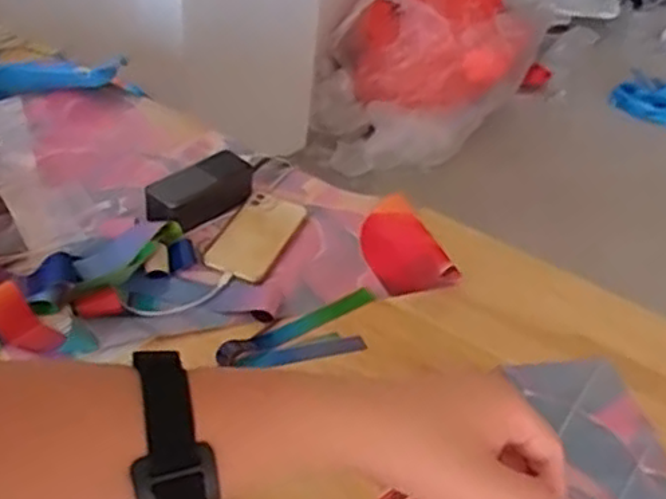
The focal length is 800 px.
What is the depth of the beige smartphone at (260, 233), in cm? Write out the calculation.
Edge pixels: (284, 198), (226, 279)
Actual size across the line of sight ≈ 11.8 cm
Apparent size = √((284 − 226)² + (279 − 198)²) = 100 px
Distance = focal length × actual size / apparent size = 800 × 11.8 / 100 = 94.4 cm
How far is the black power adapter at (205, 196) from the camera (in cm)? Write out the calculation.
Edge pixels: (146, 218), (253, 169)
Actual size across the line of sight ≈ 14.3 cm
Apparent size = √((253 − 146)² + (218 − 169)²) = 118 px
Distance = focal length × actual size / apparent size = 800 × 14.3 / 118 = 96.9 cm
